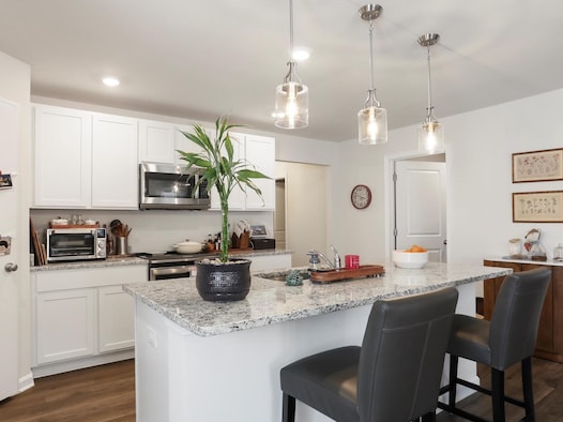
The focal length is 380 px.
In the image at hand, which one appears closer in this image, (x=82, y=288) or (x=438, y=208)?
(x=82, y=288)

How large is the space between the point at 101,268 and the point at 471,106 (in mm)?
3950

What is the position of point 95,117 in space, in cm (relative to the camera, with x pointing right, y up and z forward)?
(-167, 84, 342)

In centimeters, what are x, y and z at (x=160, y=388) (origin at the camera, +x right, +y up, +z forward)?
(-51, -75, 159)

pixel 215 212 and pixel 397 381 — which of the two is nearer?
pixel 397 381

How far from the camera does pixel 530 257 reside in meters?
3.63

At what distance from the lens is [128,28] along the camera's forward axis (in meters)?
2.33

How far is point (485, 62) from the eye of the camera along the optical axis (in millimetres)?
2917

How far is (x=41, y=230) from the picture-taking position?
3.45m

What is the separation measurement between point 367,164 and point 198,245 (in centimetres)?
264

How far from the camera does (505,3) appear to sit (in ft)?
6.96

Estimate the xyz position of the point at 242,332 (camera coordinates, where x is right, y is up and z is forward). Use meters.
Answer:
(-0.17, -0.52, 1.61)

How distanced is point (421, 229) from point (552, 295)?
191 cm

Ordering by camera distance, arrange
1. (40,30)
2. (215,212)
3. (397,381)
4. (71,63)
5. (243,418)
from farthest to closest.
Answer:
(215,212) > (71,63) > (40,30) > (243,418) > (397,381)

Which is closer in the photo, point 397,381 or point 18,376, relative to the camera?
point 397,381

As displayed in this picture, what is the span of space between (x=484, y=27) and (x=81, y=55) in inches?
105

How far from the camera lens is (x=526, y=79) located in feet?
10.8

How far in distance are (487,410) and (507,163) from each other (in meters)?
2.50

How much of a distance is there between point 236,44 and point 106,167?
1745 millimetres

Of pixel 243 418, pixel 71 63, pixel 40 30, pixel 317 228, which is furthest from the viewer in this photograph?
pixel 317 228

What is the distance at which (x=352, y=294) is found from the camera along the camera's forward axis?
67.1 inches

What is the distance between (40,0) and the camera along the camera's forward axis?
203 centimetres

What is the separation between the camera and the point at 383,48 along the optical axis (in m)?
2.64
